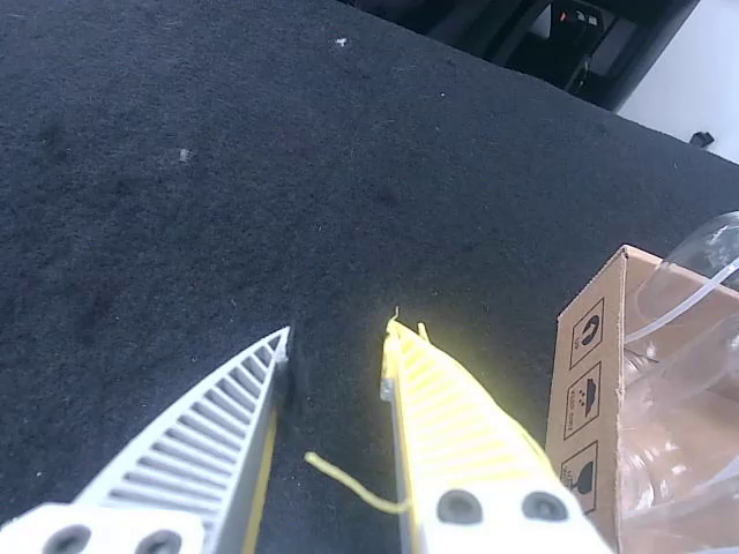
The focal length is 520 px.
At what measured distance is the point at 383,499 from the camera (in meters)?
0.180

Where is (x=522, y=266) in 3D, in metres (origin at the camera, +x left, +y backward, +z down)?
(-0.084, -0.266, -0.002)

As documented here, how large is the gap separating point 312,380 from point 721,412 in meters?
0.183

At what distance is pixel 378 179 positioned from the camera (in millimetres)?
284

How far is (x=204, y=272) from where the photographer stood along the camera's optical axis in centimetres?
22.1

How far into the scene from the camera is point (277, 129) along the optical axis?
0.953ft

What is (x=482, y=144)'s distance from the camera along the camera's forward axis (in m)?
0.326

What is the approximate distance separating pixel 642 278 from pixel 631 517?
89 millimetres

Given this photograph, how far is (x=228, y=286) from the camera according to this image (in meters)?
0.219

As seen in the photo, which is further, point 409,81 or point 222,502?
point 409,81

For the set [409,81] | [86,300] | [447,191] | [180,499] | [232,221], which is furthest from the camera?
[409,81]

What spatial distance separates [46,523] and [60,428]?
0.114m

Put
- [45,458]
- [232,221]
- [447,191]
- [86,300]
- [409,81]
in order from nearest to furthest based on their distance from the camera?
[45,458]
[86,300]
[232,221]
[447,191]
[409,81]

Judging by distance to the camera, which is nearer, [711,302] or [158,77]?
[711,302]

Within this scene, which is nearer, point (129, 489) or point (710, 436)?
point (129, 489)

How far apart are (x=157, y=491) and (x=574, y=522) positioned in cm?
6.3

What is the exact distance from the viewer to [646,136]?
377mm

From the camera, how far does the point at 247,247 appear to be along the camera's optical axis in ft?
0.769

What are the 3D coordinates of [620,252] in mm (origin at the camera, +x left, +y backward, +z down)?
(-107, -213, -7)

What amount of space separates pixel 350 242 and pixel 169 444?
0.540ft

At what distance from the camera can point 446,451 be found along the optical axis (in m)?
0.089

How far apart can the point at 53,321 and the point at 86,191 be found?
0.068 meters

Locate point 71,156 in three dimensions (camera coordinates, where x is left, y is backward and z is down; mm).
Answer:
(132, -245, -53)
